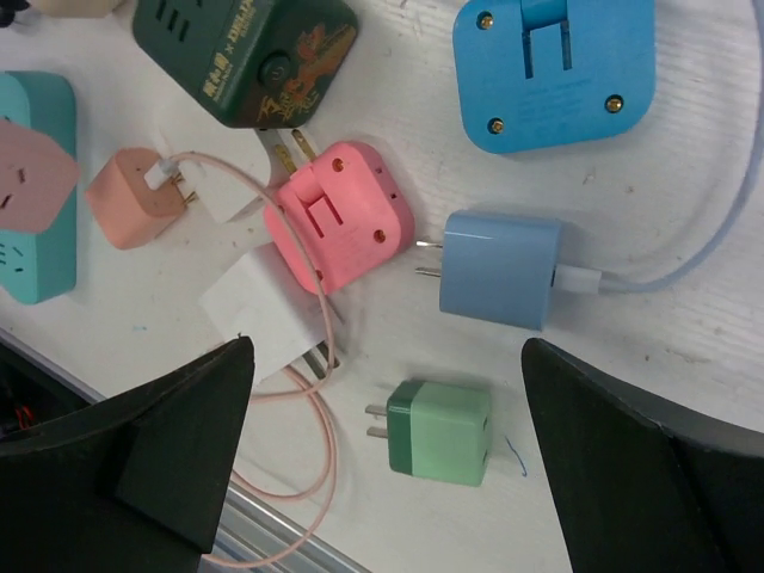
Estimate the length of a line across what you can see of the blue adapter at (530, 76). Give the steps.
Physical size: about 6.5 cm
Opposite edges: (457, 76), (654, 76)
Apparent size = 654 - 457 = 197 px
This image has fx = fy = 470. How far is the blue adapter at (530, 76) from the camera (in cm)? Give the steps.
Distance from the camera = focal length * physical size / apparent size = 470 * 6.5 / 197 = 15.5 cm
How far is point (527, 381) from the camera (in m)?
0.147
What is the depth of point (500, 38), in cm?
16.2
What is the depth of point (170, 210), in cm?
25.7
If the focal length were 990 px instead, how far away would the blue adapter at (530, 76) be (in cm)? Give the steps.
Distance from the camera = focal length * physical size / apparent size = 990 * 6.5 / 197 = 32.7 cm
